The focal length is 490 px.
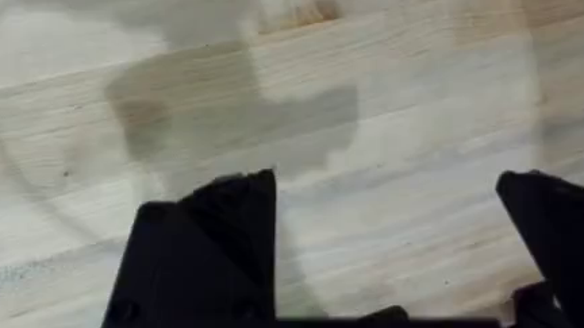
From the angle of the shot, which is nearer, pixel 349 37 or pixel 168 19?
pixel 168 19

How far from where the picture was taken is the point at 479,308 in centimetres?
53.7

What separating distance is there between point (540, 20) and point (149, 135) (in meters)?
0.381

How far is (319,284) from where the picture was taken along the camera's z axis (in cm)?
47.8

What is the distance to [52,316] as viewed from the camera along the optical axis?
16.31 inches

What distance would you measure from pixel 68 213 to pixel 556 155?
1.556 feet

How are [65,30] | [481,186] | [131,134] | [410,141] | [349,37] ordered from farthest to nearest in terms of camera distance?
[481,186]
[410,141]
[349,37]
[131,134]
[65,30]

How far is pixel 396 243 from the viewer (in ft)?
1.610

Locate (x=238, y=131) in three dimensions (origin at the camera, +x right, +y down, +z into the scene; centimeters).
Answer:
(-4.6, -2.8, 42.0)

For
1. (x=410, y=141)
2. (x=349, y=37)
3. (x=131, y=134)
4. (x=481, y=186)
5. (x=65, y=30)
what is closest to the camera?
(x=65, y=30)

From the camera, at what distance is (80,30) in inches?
14.48

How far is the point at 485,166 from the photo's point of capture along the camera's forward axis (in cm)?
49.8

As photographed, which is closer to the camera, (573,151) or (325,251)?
(325,251)

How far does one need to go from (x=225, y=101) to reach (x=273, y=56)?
0.186ft

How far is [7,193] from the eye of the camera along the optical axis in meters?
0.381

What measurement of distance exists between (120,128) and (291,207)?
164 mm

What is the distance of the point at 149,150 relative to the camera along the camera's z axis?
15.88 inches

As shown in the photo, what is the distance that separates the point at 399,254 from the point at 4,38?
0.393 meters

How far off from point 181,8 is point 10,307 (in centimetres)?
28.2

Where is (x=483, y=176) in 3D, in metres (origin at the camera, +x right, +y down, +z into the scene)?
(0.191, 0.012, 0.500)

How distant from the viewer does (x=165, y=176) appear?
1.352ft

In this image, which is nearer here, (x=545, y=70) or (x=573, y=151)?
(x=545, y=70)

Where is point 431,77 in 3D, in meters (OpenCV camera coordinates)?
(0.130, -0.080, 0.459)
